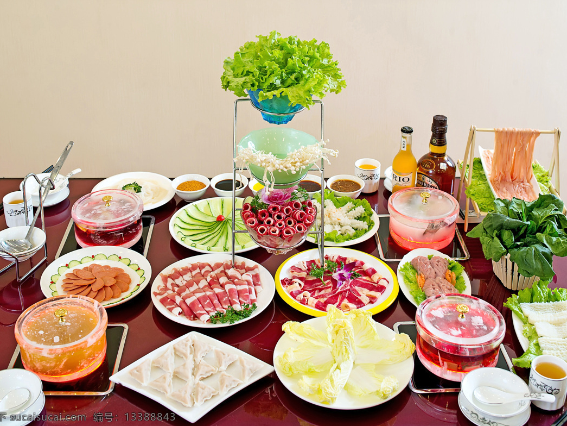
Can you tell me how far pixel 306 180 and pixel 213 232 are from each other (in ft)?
2.18

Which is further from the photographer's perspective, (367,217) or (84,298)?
(367,217)

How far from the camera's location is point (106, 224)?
8.14ft

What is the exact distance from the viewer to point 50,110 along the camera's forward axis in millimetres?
4301

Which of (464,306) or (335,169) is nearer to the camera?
(464,306)

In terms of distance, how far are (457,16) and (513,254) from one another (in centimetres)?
254

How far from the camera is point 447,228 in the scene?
8.06ft

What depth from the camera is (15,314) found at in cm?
212

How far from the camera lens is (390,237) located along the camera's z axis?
2615 mm

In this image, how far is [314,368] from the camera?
1774 millimetres

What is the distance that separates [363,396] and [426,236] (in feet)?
3.23

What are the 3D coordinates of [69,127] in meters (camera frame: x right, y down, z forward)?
(-1.72, -0.69, 4.37)

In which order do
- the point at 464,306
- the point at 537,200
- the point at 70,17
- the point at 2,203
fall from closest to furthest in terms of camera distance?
the point at 464,306, the point at 537,200, the point at 2,203, the point at 70,17

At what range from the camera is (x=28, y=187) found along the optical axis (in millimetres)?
2834

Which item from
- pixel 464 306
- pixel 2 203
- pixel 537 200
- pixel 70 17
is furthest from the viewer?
pixel 70 17

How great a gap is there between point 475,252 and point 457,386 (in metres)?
0.86

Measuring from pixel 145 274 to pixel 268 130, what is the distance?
2.62ft

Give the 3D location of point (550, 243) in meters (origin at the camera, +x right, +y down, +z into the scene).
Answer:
(1.02, 0.12, 2.08)

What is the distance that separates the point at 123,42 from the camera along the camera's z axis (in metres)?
4.05

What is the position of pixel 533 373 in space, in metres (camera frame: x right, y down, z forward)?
(0.77, 0.49, 1.68)

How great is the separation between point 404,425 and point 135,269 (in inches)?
50.3

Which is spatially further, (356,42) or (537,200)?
(356,42)

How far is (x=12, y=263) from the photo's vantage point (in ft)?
7.76
